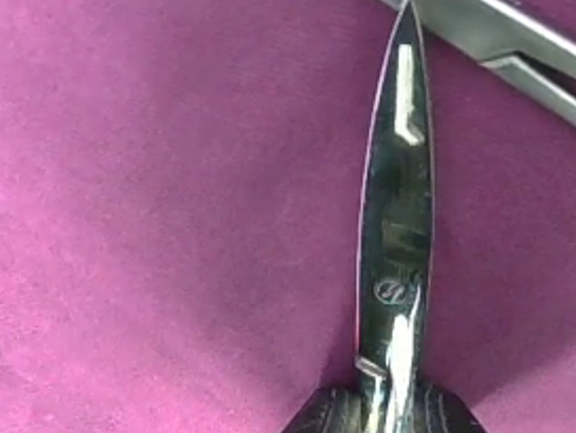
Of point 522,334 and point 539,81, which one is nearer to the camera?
point 539,81

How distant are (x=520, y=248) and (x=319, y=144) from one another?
0.033 m

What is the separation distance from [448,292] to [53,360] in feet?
0.228

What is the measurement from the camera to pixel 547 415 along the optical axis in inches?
5.47

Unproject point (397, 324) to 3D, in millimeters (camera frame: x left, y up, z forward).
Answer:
(-17, -16, 125)

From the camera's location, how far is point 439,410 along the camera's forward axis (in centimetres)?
12.3

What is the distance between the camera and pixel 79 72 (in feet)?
0.368

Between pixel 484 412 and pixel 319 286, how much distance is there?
0.040 meters

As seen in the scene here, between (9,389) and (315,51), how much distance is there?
0.089m

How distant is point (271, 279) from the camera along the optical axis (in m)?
0.129

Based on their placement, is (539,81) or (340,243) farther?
(340,243)

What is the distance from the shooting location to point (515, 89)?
10.4cm

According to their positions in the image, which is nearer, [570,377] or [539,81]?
[539,81]

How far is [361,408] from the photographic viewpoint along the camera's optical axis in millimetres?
138

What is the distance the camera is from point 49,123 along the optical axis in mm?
117

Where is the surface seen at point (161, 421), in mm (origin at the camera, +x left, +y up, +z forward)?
(23, -38, 154)

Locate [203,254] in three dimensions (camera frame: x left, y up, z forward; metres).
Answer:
(0.012, -0.006, 0.128)

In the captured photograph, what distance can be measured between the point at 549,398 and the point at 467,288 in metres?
0.029

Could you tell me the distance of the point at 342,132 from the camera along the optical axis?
11.2 cm

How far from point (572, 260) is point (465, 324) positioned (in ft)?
0.067

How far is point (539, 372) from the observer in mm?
133
